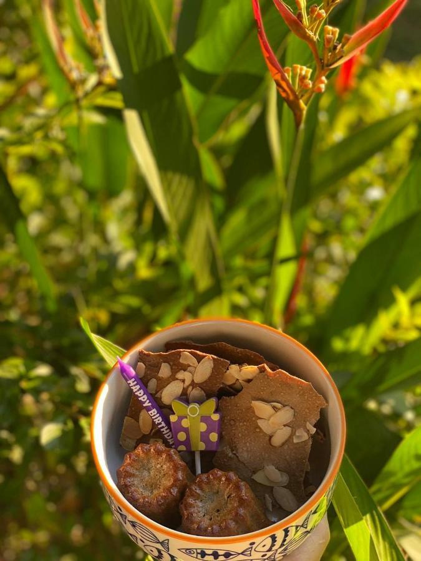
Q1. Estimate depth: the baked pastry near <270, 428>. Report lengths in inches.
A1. Roughly 18.6 inches

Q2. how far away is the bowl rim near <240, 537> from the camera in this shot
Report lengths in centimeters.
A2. Roughly 41.8 centimeters

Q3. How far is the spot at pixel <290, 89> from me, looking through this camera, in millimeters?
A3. Roughly 475 millimeters

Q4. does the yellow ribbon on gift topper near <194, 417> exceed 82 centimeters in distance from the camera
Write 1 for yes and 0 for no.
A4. 0

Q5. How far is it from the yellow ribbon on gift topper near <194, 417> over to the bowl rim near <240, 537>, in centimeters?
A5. Roughly 7.6 centimeters

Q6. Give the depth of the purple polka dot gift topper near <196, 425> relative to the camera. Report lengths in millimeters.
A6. Roughly 473 millimeters

